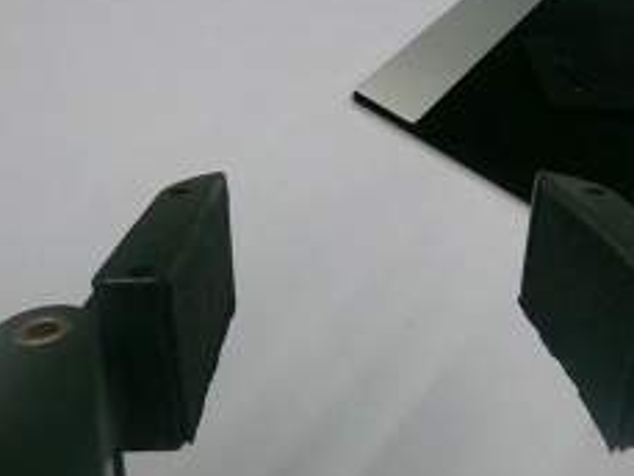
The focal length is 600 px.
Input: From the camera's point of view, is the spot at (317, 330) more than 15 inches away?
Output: Nope
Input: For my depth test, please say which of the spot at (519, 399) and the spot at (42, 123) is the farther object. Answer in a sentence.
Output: The farther one is the spot at (42, 123).
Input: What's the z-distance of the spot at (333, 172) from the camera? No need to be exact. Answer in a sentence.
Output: I'd estimate 9 inches.
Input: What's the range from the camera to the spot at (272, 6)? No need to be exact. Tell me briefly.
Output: Around 11 inches.
